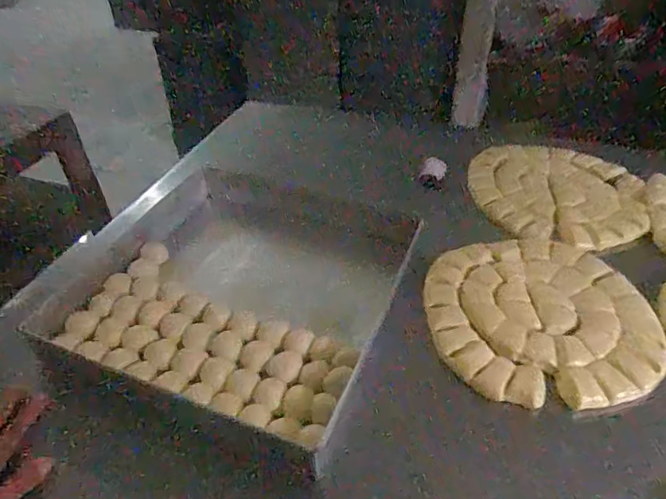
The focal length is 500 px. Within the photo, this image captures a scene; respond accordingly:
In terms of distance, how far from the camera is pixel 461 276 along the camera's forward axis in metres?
0.729

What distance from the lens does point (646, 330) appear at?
640 millimetres

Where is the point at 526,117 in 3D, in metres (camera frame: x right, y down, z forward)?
(0.368, -0.252, 0.951)

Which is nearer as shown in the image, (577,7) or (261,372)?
(261,372)

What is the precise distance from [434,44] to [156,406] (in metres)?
0.608

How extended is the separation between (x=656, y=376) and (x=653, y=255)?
0.251 metres

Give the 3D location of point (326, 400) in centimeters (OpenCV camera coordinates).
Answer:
(-0.8, 17.6, 57.6)

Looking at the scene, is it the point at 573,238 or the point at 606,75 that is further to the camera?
the point at 606,75

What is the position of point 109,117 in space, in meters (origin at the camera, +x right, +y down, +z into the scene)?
(-0.314, -0.186, 0.692)

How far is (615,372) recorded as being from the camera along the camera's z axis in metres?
0.605

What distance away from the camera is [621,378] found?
0.599 meters

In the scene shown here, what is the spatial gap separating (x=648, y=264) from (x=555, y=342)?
249 mm

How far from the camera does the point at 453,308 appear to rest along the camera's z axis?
684 millimetres

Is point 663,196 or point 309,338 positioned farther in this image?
point 663,196

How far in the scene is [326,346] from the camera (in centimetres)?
63.4

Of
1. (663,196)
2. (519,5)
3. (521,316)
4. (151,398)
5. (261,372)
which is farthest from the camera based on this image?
(663,196)

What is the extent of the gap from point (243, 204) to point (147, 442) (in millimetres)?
478

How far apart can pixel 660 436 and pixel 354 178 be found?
583 mm

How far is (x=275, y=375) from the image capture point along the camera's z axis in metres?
0.606

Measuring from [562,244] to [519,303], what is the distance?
0.159m

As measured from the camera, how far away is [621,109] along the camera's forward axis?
913 millimetres

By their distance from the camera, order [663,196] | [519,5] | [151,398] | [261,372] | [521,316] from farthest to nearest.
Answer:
[663,196] → [519,5] → [521,316] → [261,372] → [151,398]

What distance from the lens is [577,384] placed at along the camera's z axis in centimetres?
60.2
